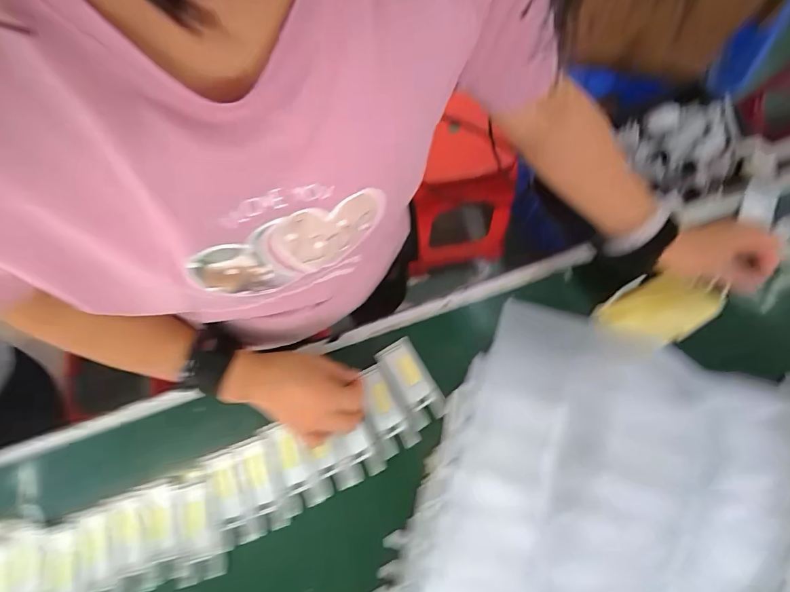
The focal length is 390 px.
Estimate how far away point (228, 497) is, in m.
0.46
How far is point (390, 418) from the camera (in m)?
0.47
